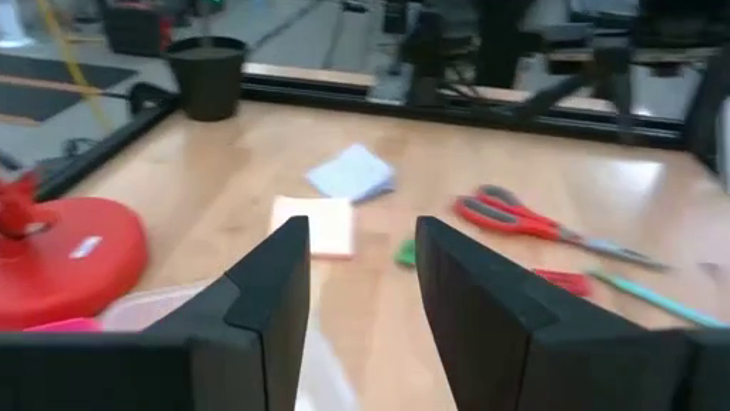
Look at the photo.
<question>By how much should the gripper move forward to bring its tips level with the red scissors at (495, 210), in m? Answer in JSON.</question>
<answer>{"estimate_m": 0.328}</answer>
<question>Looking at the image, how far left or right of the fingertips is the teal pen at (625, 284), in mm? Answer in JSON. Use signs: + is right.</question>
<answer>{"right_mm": 245}</answer>
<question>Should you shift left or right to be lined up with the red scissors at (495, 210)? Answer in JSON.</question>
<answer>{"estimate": "right"}</answer>
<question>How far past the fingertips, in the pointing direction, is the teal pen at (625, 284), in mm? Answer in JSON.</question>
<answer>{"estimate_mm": 233}</answer>
